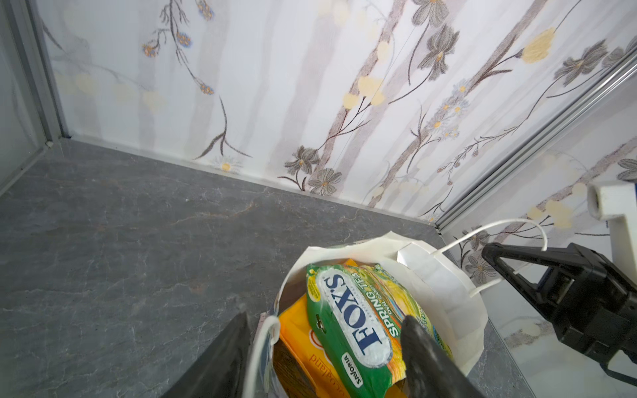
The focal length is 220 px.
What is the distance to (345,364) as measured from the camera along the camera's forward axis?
18.0cm

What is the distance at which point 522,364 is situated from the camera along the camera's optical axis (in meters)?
0.683

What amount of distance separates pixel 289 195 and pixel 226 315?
32.5 centimetres

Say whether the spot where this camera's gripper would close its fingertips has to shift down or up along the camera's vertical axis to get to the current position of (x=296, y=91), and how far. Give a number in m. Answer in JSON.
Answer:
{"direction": "up", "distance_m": 0.275}

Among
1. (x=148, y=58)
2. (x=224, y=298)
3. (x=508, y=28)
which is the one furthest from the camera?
(x=508, y=28)

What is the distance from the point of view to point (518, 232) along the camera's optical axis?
751mm

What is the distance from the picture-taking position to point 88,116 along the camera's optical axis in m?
0.443

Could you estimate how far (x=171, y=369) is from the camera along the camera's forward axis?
29.5cm

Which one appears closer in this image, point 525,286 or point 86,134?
point 525,286

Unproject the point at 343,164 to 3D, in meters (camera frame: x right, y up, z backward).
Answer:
(0.053, 0.092, -0.672)

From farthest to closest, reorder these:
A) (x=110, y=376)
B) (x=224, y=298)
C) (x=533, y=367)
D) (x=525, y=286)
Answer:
(x=533, y=367)
(x=224, y=298)
(x=110, y=376)
(x=525, y=286)

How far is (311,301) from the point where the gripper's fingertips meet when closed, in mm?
128

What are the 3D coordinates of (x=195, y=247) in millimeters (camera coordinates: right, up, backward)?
(-241, -89, -411)

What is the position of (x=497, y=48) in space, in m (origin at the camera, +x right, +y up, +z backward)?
(0.414, 0.334, -0.534)

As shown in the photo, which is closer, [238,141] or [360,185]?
[238,141]

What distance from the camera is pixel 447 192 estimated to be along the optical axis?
0.875 meters

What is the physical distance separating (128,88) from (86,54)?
0.214 ft

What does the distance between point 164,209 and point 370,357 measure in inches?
17.34

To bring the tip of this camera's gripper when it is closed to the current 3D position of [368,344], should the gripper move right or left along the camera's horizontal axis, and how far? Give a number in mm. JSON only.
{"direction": "right", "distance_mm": 36}

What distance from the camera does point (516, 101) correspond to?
2.128ft

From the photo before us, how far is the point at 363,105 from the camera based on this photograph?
0.562 metres

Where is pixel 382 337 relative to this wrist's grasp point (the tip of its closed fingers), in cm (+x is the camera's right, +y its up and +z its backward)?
(4.8, -5.9, -9.2)

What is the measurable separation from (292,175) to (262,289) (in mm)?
324

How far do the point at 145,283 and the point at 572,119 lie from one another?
113.3 centimetres

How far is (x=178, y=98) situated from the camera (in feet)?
1.505

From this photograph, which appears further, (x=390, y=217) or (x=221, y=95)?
(x=390, y=217)

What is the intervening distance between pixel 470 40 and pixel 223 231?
680 millimetres
